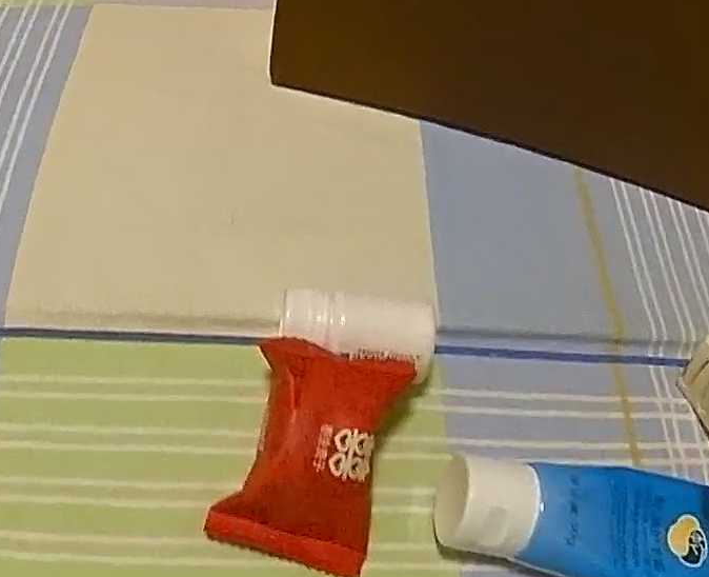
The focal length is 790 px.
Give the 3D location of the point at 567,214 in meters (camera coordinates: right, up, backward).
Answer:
(0.087, 0.032, -0.314)

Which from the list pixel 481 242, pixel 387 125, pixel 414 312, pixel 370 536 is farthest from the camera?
pixel 387 125

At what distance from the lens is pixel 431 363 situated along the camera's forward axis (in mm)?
264

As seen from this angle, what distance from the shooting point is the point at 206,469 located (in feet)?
0.747

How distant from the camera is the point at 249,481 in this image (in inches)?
8.49

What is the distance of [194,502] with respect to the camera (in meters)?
0.221

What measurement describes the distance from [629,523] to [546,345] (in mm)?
72

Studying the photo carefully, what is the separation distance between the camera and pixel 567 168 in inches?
12.93

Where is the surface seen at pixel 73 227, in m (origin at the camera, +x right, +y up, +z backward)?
(-0.098, 0.024, -0.265)

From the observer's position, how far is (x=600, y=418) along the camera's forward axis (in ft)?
0.871

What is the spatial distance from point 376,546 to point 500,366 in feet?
0.259

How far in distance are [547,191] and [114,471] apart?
8.02 inches

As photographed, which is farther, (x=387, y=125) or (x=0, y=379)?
(x=387, y=125)

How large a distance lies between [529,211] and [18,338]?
19.8 cm

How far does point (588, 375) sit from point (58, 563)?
190 millimetres

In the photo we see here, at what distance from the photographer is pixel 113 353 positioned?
0.242 m

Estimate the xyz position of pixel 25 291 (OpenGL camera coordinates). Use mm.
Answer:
(-110, 2, -249)

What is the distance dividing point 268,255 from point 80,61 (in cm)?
12.7

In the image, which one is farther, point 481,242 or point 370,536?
point 481,242

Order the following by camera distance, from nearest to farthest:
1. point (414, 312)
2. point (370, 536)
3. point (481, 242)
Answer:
point (370, 536), point (414, 312), point (481, 242)

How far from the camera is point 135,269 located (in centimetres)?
26.1

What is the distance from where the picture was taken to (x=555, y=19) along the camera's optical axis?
27.1 centimetres

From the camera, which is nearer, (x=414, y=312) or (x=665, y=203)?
(x=414, y=312)
